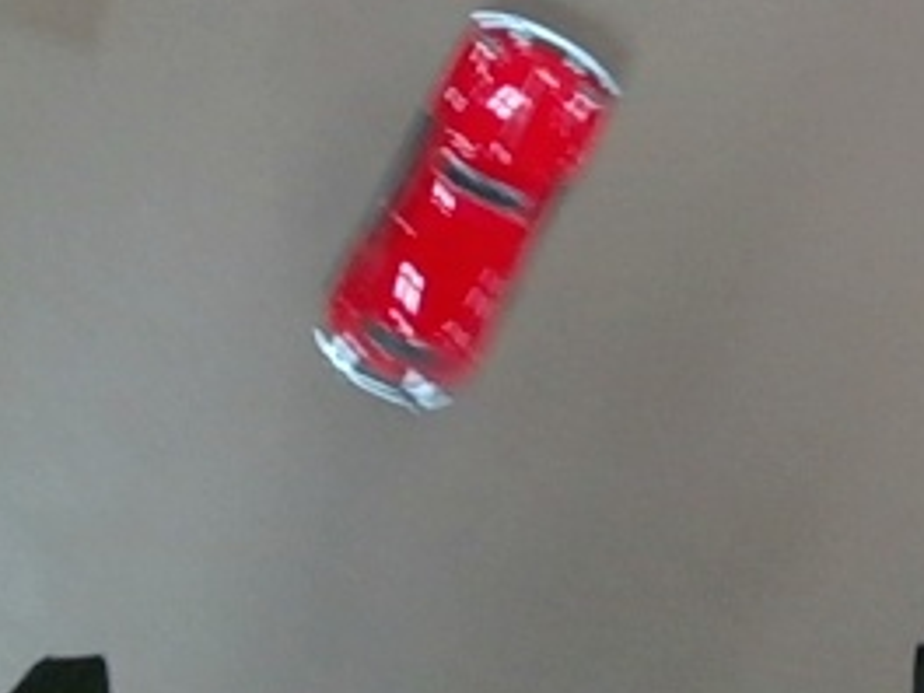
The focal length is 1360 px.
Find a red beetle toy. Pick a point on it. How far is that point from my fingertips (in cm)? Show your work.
Where the fingertips would meet: at (520, 678), depth ≈ 16.4 cm
Red beetle toy: at (519, 99), depth ≈ 37.0 cm
Forward = object depth − fingertip depth = 37.0 − 16.4 = 20.6 cm
Right of the fingertips ≈ -1.3 cm
Down from the fingertips ≈ -8.0 cm
Distance = √(forward² + right² + down²) = √(20.6² + (-1.3)² + (-8.0)²) = 22.1 cm
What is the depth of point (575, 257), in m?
0.40
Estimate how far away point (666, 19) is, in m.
0.39
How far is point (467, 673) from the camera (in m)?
0.43
